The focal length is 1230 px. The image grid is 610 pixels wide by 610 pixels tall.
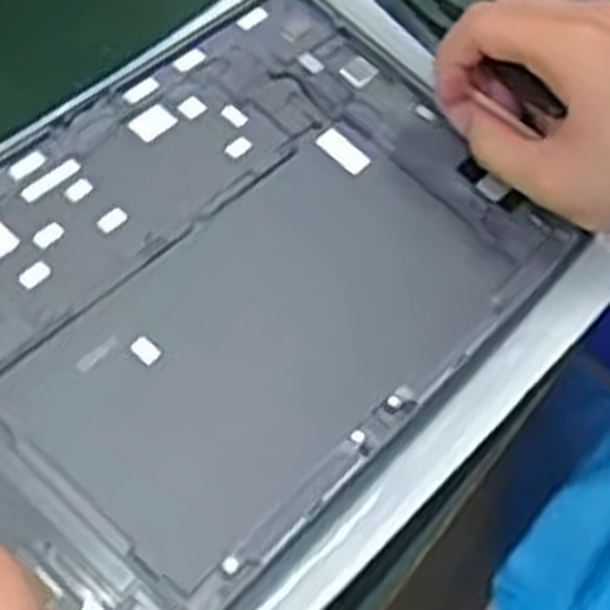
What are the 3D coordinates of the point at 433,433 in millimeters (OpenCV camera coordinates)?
(44, 44, 422)

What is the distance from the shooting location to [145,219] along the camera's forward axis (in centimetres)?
44.1

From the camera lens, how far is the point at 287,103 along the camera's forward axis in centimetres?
48.2

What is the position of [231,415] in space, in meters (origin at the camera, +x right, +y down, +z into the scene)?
(-0.024, 0.036, 0.414)

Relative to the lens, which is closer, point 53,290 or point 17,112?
point 53,290

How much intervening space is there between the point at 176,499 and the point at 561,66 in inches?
7.86

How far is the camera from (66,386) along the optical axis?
40.3 cm

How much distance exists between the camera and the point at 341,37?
1.655ft

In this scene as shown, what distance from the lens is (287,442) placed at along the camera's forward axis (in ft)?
1.35

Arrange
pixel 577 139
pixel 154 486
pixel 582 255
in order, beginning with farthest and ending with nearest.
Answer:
pixel 582 255 > pixel 577 139 > pixel 154 486

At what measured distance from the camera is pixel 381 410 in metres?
0.42

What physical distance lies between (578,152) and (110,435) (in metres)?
0.19

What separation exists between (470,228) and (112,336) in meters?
0.15

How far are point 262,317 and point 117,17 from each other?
7.08 inches

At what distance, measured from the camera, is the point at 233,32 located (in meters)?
0.50

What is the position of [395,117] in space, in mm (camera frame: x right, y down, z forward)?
(36, -76, 491)

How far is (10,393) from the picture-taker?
39.7 cm

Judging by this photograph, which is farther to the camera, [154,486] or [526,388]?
[526,388]

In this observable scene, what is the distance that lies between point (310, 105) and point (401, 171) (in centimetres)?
4.5

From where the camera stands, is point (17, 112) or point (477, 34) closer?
point (477, 34)

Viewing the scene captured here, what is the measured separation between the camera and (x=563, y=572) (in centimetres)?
58.5

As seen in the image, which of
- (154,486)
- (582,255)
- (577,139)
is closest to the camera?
(154,486)
